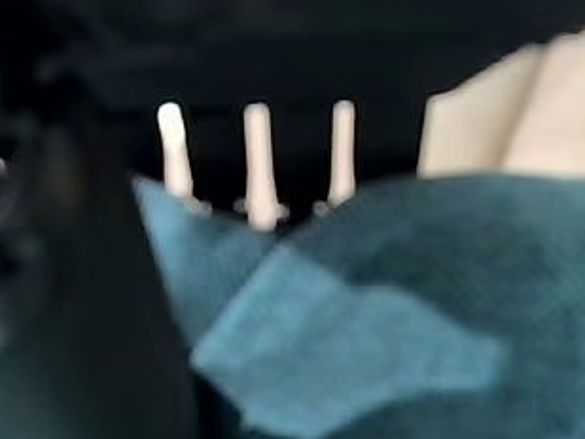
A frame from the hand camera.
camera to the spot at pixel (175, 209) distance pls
0.101 meters

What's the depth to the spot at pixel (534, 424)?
0.083 meters

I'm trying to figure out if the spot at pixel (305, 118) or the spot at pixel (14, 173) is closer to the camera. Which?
the spot at pixel (14, 173)

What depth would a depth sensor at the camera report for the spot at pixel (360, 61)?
0.061 meters

